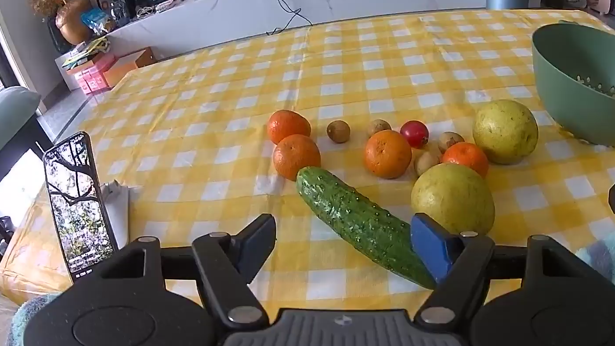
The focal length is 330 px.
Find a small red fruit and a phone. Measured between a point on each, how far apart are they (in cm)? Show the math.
Small red fruit: pixel (415, 132), depth ≈ 33.3 cm
Phone: pixel (77, 204), depth ≈ 24.8 cm
Difference in the image plane ≈ 35.3 cm
Depth difference = 33.3 − 24.8 = 8.5 cm
Total distance = √(difference in the image plane² + depth difference²) = √(35.3² + 8.5²) = 36.3 cm
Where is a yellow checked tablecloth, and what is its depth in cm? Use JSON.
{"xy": [384, 68], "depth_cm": 47.9}
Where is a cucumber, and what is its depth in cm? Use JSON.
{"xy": [363, 223], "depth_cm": 24.0}
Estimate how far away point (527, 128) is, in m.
0.268
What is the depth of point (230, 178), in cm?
34.8
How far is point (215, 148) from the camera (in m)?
0.394
